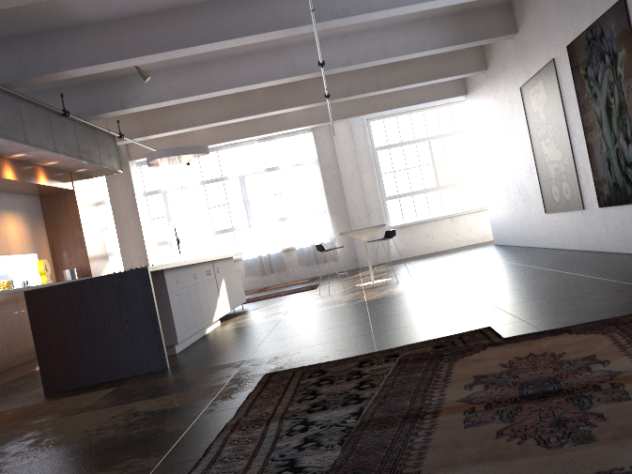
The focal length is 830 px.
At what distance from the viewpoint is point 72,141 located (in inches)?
481

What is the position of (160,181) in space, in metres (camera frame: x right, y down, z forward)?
(-3.98, -1.43, 21.78)

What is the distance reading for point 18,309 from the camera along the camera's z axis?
410 inches

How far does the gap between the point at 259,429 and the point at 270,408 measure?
1.52ft

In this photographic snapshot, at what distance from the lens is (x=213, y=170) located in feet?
71.2

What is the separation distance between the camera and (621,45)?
851cm

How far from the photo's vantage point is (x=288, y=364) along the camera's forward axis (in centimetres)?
636

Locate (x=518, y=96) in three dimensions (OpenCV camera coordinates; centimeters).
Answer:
(338, -235, 1362)

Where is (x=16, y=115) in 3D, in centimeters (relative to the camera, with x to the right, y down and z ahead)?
(-356, -145, 1026)

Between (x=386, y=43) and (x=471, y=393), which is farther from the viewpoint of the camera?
(x=386, y=43)

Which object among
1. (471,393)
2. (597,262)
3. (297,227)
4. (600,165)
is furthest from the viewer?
(297,227)

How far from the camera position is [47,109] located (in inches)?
449

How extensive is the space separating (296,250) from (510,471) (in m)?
18.7

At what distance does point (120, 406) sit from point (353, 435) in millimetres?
2962

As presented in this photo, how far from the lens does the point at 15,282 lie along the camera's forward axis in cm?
1250

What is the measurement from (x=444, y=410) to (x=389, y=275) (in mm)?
11757

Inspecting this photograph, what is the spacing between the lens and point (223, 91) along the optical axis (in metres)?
13.1

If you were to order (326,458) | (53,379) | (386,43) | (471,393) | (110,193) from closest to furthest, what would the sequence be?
(326,458)
(471,393)
(53,379)
(386,43)
(110,193)

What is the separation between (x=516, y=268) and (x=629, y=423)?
8.15m

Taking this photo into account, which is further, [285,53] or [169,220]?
[169,220]

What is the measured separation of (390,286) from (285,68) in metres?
3.78

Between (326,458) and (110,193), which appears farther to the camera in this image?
(110,193)

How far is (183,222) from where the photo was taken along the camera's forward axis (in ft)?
71.0
